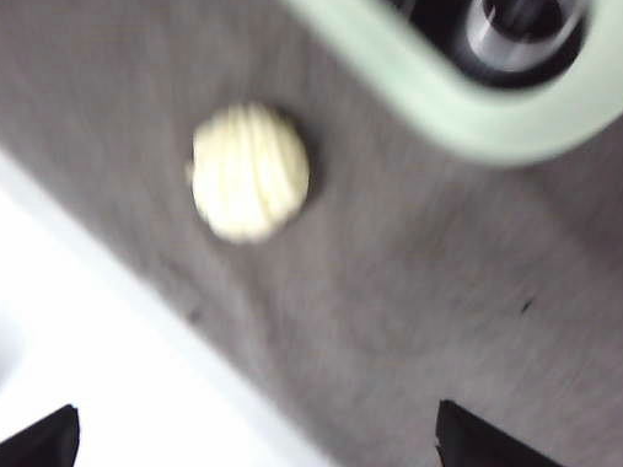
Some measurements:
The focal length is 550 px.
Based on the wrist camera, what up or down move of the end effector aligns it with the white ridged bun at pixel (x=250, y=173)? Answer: 3 centimeters up.
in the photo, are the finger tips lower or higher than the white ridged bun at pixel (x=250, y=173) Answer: Lower.
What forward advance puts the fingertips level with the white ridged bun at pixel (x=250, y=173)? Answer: Around 14 centimeters.
